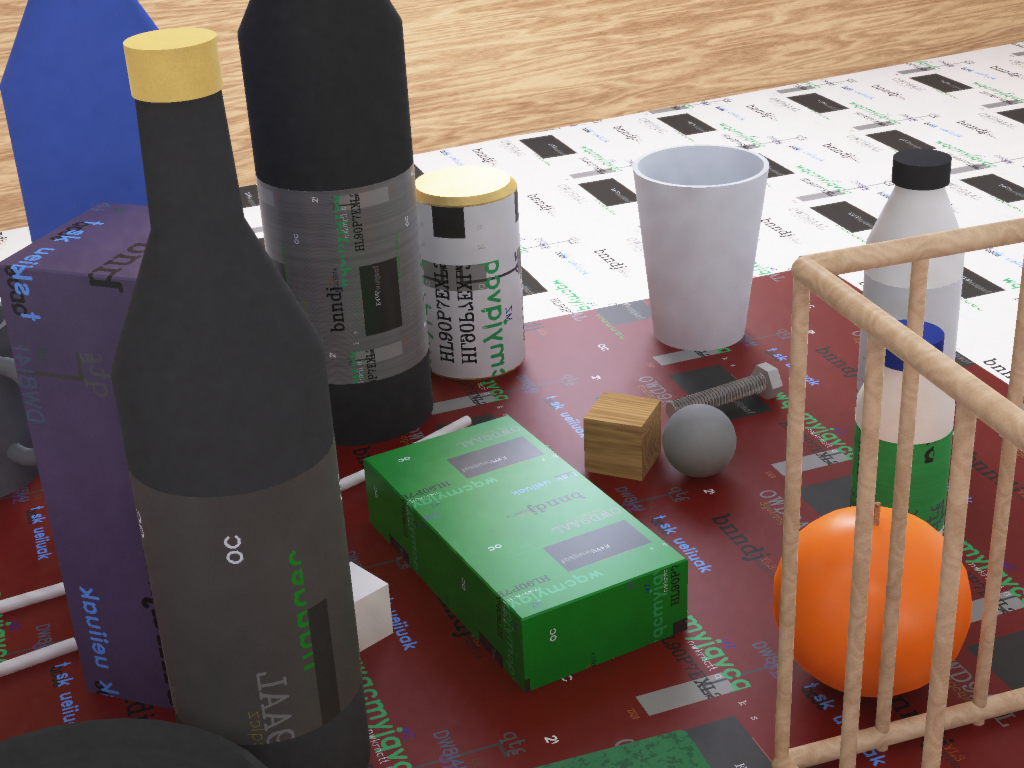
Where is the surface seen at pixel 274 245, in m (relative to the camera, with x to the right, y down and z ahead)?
(-0.131, -0.077, 0.817)

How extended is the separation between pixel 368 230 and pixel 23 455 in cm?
22.6

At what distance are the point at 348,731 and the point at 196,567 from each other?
0.341ft

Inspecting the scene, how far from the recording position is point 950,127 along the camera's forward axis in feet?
10.983

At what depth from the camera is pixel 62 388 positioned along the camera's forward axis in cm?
58.6

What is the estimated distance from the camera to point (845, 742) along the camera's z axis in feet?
1.719

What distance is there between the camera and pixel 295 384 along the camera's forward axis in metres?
0.513

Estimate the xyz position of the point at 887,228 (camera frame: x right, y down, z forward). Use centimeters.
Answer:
(19.9, -8.3, 78.5)

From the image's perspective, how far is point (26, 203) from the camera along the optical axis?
0.724m

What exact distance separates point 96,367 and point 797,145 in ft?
9.424

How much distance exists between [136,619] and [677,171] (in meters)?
0.488

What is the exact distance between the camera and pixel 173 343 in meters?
0.498

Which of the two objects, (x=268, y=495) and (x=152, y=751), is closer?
(x=268, y=495)

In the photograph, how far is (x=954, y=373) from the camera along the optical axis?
41.3cm

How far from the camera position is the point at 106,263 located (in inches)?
22.24

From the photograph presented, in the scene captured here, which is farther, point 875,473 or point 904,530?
point 904,530

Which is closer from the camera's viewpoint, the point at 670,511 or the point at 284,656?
the point at 284,656

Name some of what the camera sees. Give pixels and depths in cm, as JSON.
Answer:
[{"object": "cup", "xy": [700, 240], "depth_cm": 90.4}, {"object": "ball", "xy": [699, 440], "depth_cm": 78.1}]
